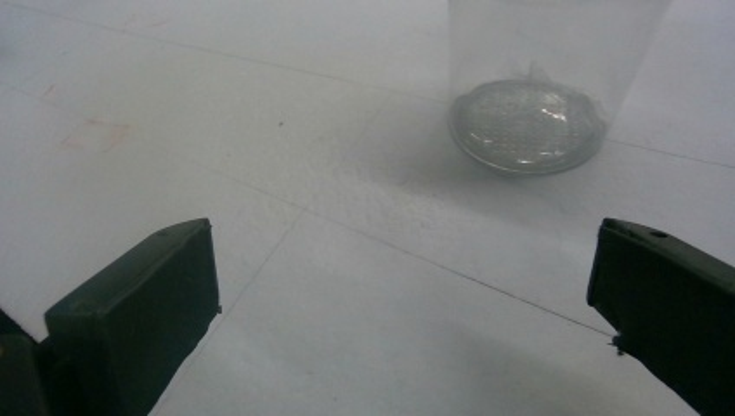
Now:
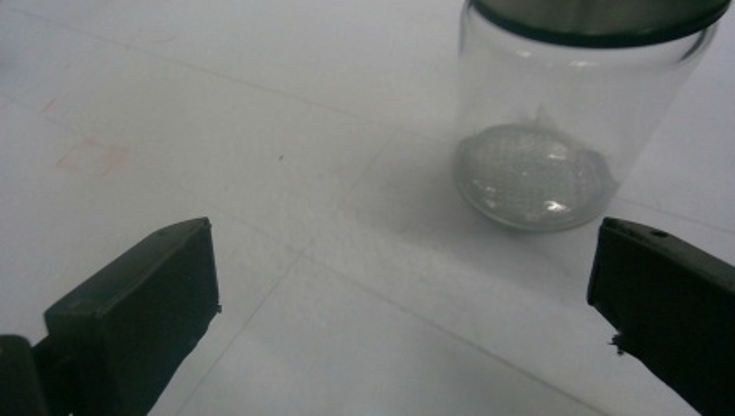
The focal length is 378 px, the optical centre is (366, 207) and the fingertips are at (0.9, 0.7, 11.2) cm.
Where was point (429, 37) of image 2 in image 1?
[419, 4]
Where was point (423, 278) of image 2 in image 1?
[425, 223]
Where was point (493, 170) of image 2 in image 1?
[488, 123]
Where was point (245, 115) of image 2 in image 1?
[243, 87]
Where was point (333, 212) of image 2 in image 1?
[334, 170]
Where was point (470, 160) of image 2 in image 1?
[466, 115]
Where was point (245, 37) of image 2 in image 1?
[238, 15]
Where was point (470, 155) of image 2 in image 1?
[466, 111]
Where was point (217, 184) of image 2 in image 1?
[220, 152]
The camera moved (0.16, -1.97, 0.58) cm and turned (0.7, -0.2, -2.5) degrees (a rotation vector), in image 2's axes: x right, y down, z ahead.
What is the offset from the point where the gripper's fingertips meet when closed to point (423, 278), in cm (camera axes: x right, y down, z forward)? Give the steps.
In image 1: (425, 223)
Lens distortion: small
Without the rotation = (425, 223) rotated by (-0.7, 0.2, 2.5) degrees = (426, 230)
Shift in y = 230 - 278 = -48 px
Pixels from centre = 230 - 207 = 23 px
Depth = (focal length × move down - pixels from centre × move ahead) / shift = (378 × (-1.97) - 23 × 0.58) / (-48) = (-744.66 - 13.34) / (-48) = -758 / (-48) = 15.8 cm
Right of the camera = (x - centre x) × depth / focal length = (423 - 366) × 15.8 / 378 = 2.4 cm
Down from the camera = (y - centre y) × depth / focal length = (278 - 207) × 15.8 / 378 = 3.0 cm
Offset = (right, down, depth) - fingertips = (2.4, 3.0, 15.8) - (0.9, 0.7, 11.2) = (1.5, 2.3, 4.6) cm
Would closing now pinch that exact spot? no
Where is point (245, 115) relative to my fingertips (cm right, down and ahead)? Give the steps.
In image 1: (243, 87)
Lens distortion: small
Without the rotation = (243, 87) rotated by (-0.7, 0.2, 2.5) degrees = (250, 87)
Shift in y = 87 - 115 = -28 px
Pixels from centre = 87 - 207 = -120 px
Depth = (focal length × move down - pixels from centre × move ahead) / shift = (378 × (-1.97) - (-120) × 0.58) / (-28) = (-744.66 - (-69.6)) / (-28) = -675.06 / (-28) = 24.1 cm
Right of the camera = (x - centre x) × depth / focal length = (245 - 366) × 24.1 / 378 = -7.7 cm
Down from the camera = (y - centre y) × depth / focal length = (115 - 207) × 24.1 / 378 = -5.9 cm
Offset = (right, down, depth) - fingertips = (-7.7, -5.9, 24.1) - (0.9, 0.7, 11.2) = (-8.6, -6.6, 12.9) cm
Would closing now pinch that exact spot? no
